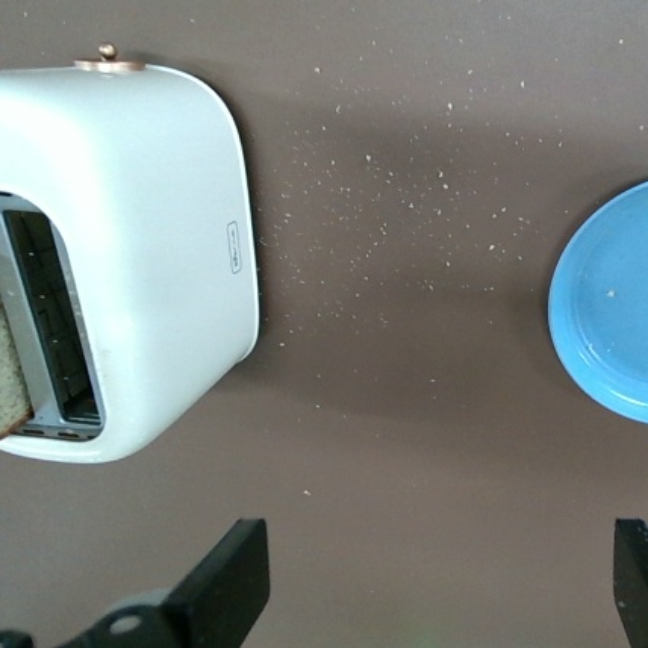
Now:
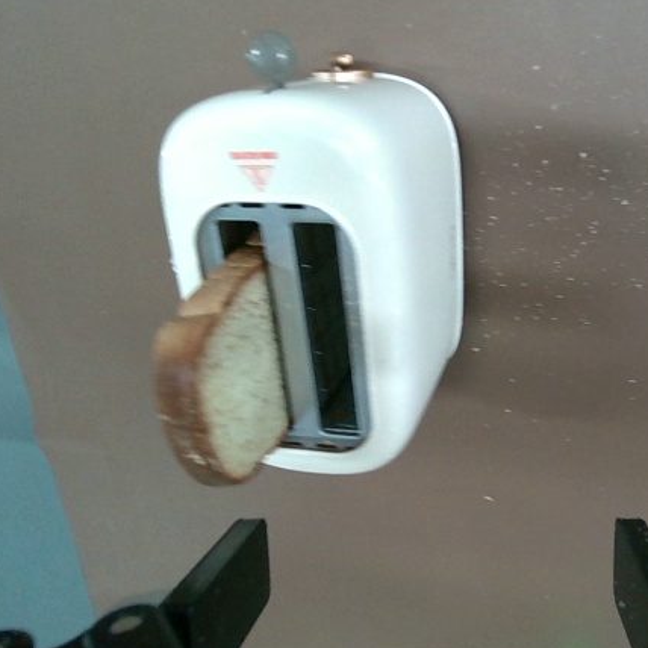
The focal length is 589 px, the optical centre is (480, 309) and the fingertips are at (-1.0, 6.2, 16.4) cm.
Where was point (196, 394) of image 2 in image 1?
out of view
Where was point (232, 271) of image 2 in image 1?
out of view
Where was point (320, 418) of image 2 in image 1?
[60, 407]
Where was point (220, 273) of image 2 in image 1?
out of view
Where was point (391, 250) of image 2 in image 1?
[104, 242]
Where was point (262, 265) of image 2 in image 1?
out of view
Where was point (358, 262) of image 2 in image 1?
[68, 252]
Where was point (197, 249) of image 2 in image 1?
out of view
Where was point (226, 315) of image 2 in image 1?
out of view
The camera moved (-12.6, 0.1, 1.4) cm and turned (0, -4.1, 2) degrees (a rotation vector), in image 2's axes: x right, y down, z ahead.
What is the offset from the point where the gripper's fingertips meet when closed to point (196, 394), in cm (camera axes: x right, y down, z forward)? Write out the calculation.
Match in image 1: out of view, so can't triangulate
Estimated depth ~ 26.2 cm
Right of the camera = (x - centre x) * depth / focal length = (196 - 480) * 26.2 / 589 = -12.6 cm
Down from the camera = (y - centre y) * depth / focal length = (394 - 309) * 26.2 / 589 = 3.8 cm
Offset = (right, down, depth) - fingertips = (-12.6, 3.8, 26.2) - (-1.0, 6.2, 16.4) = (-11.6, -2.4, 9.8) cm
Would the fingertips close on that exact spot? no
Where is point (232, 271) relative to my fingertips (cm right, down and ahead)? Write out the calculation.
Match in image 1: out of view, so can't triangulate
Estimated depth ~ 29.6 cm
Right of the camera = (x - centre x) * depth / focal length = (232 - 480) * 29.6 / 589 = -12.5 cm
Down from the camera = (y - centre y) * depth / focal length = (271 - 309) * 29.6 / 589 = -1.9 cm
Offset = (right, down, depth) - fingertips = (-12.5, -1.9, 29.6) - (-1.0, 6.2, 16.4) = (-11.5, -8.1, 13.2) cm
Would the fingertips close on that exact spot? no
